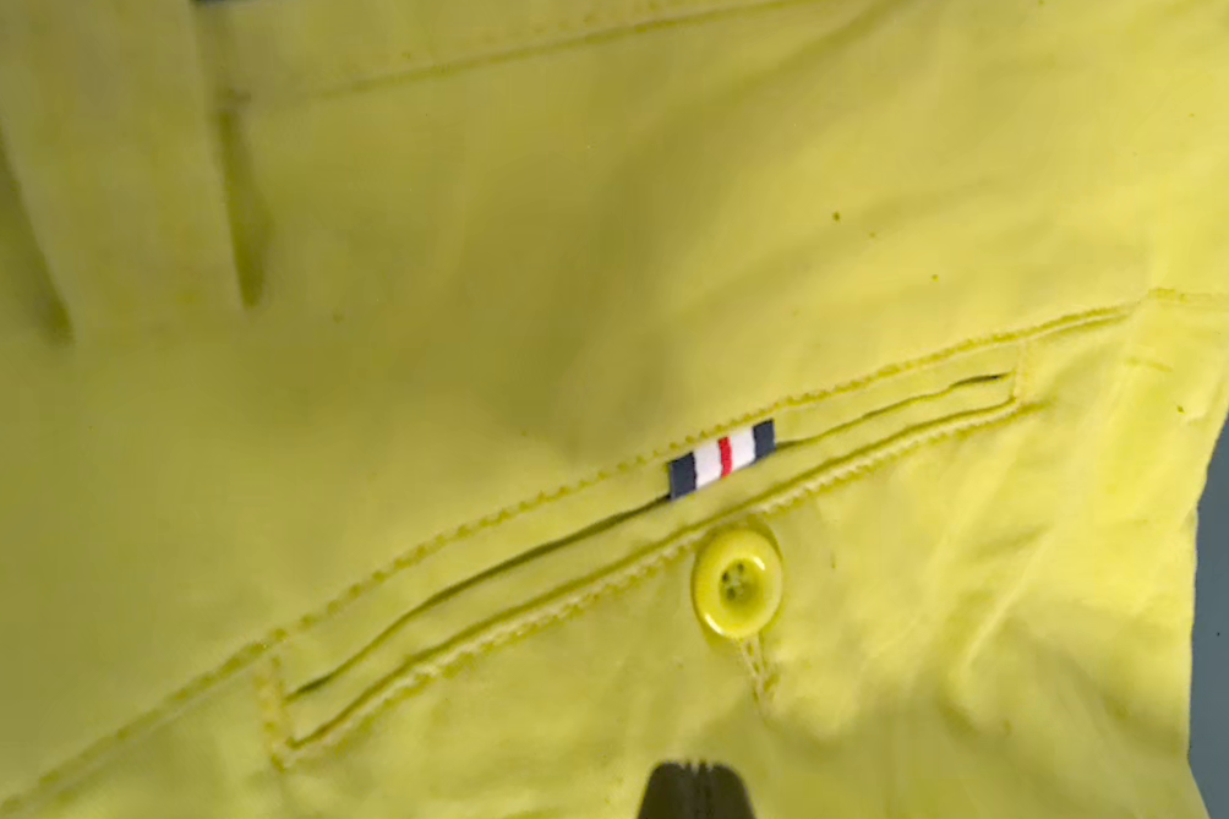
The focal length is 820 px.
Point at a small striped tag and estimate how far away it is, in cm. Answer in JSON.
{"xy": [733, 451], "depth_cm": 12.7}
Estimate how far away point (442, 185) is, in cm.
9.8
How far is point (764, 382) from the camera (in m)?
0.13
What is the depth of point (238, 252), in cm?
8.8
